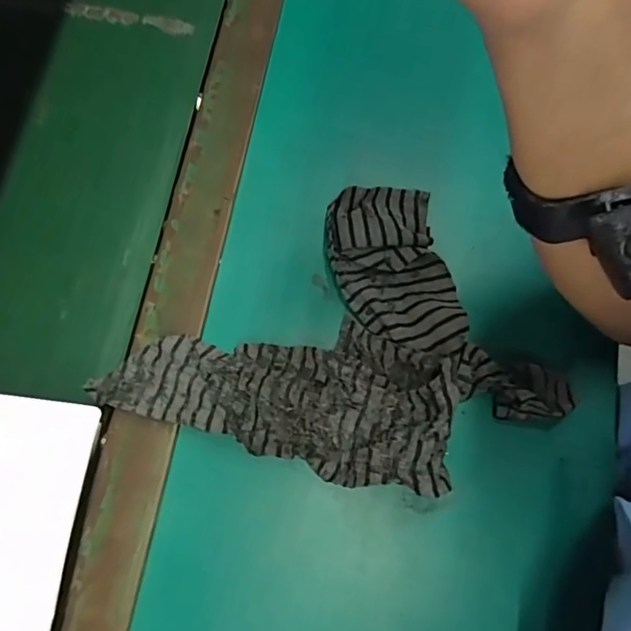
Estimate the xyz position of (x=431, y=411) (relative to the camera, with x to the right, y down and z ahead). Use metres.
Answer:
(0.074, 0.061, 0.331)

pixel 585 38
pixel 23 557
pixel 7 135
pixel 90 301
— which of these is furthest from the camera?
pixel 7 135

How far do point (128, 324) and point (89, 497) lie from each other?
127 millimetres

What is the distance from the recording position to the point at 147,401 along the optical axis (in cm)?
36.1

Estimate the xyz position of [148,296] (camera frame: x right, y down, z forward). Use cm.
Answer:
(-12.6, -1.4, 39.3)

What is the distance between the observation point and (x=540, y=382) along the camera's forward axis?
35.7 centimetres

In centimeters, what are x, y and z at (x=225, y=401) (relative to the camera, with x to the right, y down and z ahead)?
(-6.3, 6.0, 36.4)

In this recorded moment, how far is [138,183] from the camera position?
43.6 cm

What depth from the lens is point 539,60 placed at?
0.169m

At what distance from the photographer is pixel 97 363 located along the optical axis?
0.392 meters

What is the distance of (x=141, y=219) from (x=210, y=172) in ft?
0.228

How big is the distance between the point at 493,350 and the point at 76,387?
30.3 centimetres

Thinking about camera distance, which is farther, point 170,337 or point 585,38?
point 170,337

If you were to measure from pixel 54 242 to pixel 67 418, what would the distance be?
0.568 ft

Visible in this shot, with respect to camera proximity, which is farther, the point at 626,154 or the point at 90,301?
the point at 90,301

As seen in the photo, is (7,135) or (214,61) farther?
(7,135)

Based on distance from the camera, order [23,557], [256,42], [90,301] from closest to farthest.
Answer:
[23,557] → [90,301] → [256,42]

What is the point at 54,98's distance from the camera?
462mm

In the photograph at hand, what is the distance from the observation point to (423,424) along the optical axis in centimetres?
32.2

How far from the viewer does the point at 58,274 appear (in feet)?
1.387

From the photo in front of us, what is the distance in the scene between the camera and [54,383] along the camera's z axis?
0.387 metres

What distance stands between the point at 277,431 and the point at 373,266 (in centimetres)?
13.9

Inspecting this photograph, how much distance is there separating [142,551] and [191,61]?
15.94 inches
